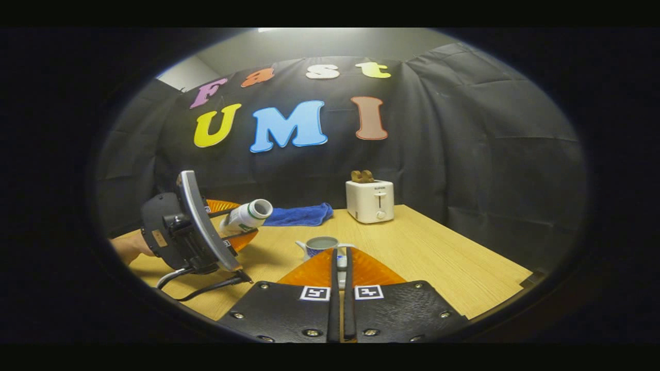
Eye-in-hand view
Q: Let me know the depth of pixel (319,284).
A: 3.2 inches
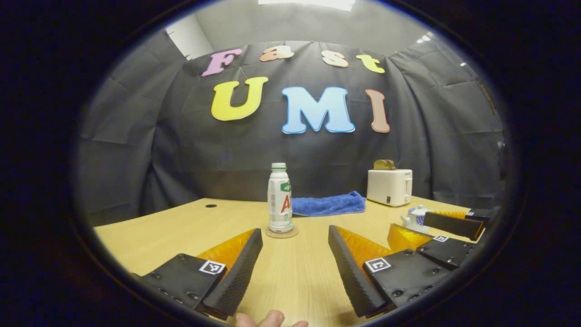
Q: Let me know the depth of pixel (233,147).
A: 28.3 inches
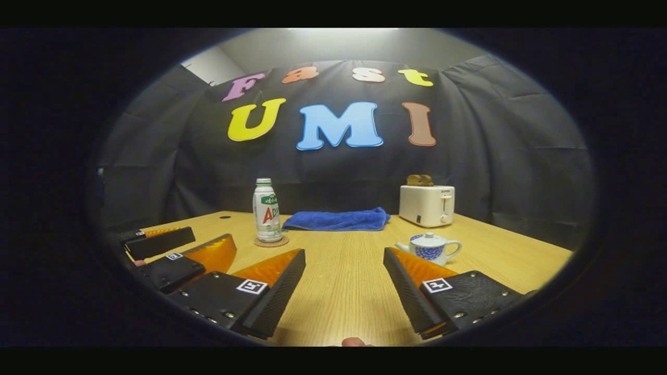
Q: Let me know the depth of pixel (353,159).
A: 26.4 inches
